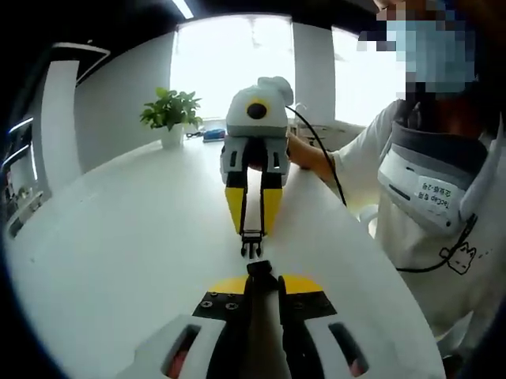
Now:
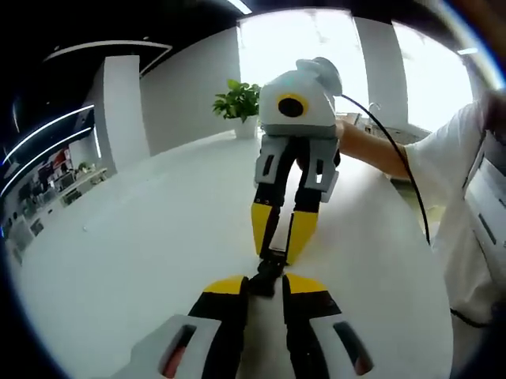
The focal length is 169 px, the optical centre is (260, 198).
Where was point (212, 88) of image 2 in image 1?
[142, 96]
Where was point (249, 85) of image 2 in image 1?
[177, 93]
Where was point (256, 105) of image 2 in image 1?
[182, 113]
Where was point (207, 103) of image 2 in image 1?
[136, 113]
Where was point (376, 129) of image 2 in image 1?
[302, 127]
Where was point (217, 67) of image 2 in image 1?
[149, 74]
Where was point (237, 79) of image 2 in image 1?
[166, 86]
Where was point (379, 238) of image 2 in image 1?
[308, 224]
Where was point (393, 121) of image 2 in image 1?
[320, 119]
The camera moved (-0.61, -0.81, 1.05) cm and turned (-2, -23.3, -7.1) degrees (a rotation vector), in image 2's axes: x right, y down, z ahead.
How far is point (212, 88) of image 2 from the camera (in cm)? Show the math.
Same point in image 1: (142, 96)
Lens distortion: too large to triangulate
Estimated depth ≈ 215.4 cm
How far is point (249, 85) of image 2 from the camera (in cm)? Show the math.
Same point in image 1: (177, 93)
Lens distortion: too large to triangulate
Estimated depth ≈ 84.1 cm
